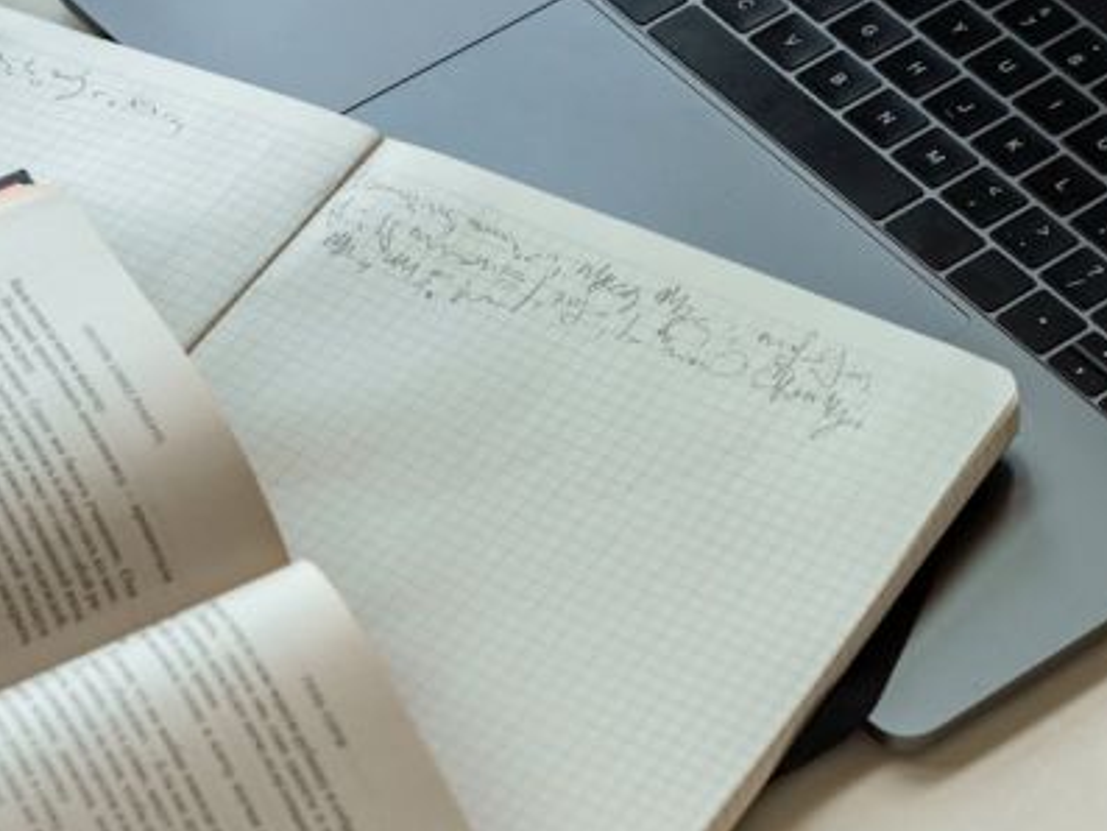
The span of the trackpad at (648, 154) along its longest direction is 0.16 meters.
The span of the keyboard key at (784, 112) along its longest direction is 0.08 meters.
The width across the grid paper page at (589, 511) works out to 0.19 meters.
